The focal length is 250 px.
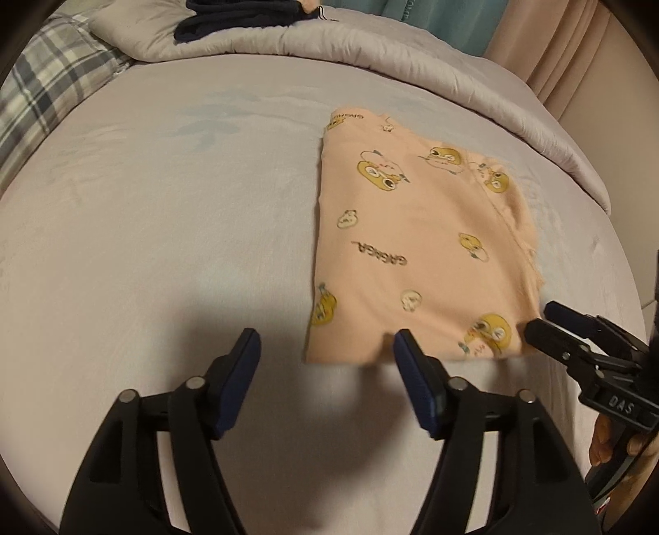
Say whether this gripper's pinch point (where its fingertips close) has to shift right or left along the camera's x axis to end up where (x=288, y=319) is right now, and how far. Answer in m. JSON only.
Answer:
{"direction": "left", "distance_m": 0.024}

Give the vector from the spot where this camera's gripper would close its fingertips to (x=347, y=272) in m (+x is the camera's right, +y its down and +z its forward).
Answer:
(0.009, -0.034, 0.005)

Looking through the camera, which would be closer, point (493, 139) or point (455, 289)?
point (455, 289)

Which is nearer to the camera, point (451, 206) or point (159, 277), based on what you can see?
point (159, 277)

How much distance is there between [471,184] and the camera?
18.2 cm

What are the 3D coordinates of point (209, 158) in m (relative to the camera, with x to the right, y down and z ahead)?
(-0.109, -0.101, 0.196)

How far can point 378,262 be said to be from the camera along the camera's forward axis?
141 mm

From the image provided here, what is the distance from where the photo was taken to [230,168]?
194mm

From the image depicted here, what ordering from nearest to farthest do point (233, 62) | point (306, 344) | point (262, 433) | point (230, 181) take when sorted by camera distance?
point (262, 433), point (306, 344), point (230, 181), point (233, 62)

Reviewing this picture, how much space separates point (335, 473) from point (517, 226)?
0.23m

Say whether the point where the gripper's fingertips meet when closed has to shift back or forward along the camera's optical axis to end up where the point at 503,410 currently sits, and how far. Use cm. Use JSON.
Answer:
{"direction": "back", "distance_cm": 7.0}

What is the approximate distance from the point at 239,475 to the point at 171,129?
0.31m

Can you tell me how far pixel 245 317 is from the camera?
140 millimetres

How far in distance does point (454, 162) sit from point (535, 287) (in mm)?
133

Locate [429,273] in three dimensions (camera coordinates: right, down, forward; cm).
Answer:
(6.0, 0.2, 14.6)

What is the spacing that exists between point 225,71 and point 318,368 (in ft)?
1.44

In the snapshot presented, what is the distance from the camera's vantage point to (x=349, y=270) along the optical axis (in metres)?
0.14

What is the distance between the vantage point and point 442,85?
370 mm

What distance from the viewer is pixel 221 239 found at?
0.530 feet

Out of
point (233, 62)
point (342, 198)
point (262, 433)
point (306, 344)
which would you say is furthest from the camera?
point (233, 62)

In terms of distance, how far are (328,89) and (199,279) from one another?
1.053 ft

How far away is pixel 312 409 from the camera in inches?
4.80

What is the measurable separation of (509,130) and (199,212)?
25.55 inches

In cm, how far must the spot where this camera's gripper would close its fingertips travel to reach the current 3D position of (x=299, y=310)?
2.7

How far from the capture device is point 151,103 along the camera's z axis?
0.22 m

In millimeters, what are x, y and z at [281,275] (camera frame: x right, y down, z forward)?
(-30, 3, 158)

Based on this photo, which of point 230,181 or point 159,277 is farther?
point 230,181
